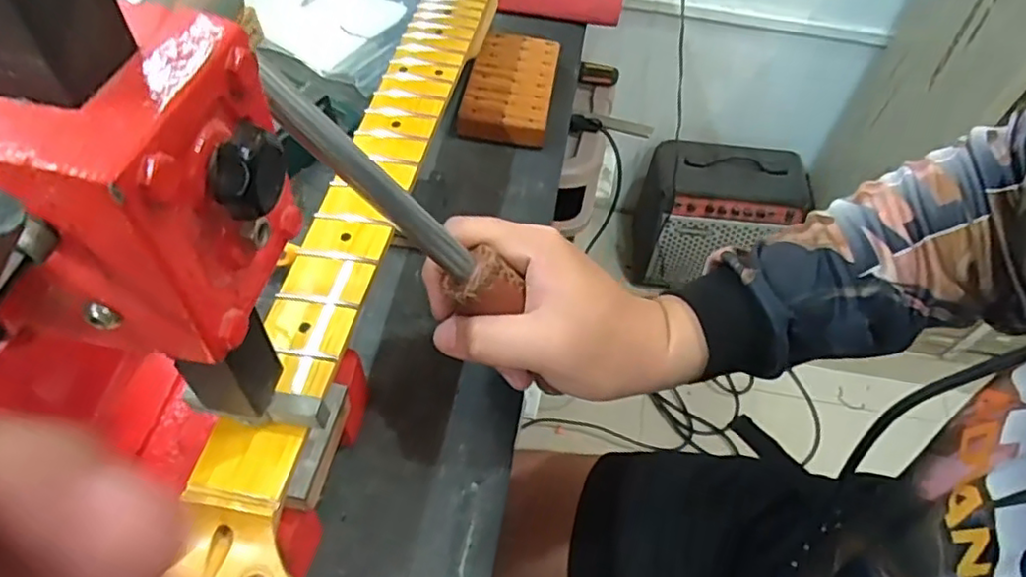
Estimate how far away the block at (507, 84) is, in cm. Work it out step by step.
Endpoints: (517, 34), (498, 142)
Actual size ≈ 9.6 cm
Size in the image = √((517 - 498)² + (142 - 34)²) = 110 px
Focal length ≈ 630 px
Depth = focal length · actual size / size in the image = 630 · 9.6 / 110 = 55.0 cm
